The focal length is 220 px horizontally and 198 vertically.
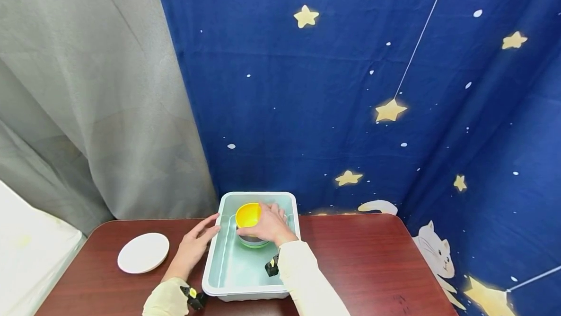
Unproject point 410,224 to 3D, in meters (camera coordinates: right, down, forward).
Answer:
(0.439, 0.251, 0.734)

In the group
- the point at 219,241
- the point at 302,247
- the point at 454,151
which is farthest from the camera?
the point at 219,241

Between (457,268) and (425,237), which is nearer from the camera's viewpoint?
(457,268)

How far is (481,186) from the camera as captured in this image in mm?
464

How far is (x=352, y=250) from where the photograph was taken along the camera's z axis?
671 mm

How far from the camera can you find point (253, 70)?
1.366 ft

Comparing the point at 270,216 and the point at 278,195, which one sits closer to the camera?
the point at 270,216

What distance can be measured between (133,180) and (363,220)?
0.723 meters

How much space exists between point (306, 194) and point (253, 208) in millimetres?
167

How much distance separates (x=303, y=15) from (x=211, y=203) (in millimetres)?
582

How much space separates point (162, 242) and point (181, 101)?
420mm

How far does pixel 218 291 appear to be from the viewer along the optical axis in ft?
1.526

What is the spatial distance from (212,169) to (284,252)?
0.948ft

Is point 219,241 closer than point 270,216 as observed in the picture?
No

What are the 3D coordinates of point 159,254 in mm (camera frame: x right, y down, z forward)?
(-304, 270, 591)

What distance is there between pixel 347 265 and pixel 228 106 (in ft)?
1.888

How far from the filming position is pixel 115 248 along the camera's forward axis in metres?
0.653

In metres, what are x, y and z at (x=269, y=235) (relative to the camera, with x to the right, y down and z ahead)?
(-0.023, 0.193, 0.506)

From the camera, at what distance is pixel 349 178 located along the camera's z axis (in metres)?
0.649

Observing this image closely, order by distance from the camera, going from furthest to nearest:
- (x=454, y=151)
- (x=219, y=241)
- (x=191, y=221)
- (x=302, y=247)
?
(x=191, y=221) > (x=219, y=241) > (x=454, y=151) > (x=302, y=247)

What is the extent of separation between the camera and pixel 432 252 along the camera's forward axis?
0.624m

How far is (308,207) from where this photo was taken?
0.744m

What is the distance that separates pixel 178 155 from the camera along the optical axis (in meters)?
0.548
